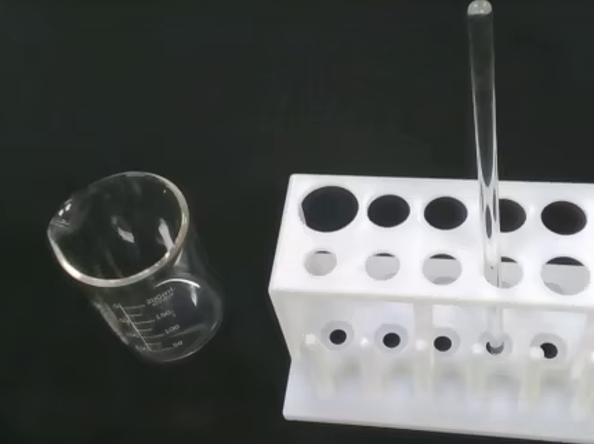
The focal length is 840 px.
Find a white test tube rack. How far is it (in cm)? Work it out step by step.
Pixel: (394, 350)
Opposite edges: (517, 436), (526, 182)
Span in pixels = √((526 - 517)² + (436 - 182)²) = 254 px
Real span ≈ 13.1 cm
Depth = focal length × real span / span in pixels = 840 × 13.1 / 254 = 43.3 cm
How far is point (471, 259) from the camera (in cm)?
39.9
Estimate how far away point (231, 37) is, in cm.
63.2
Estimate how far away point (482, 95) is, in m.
0.299
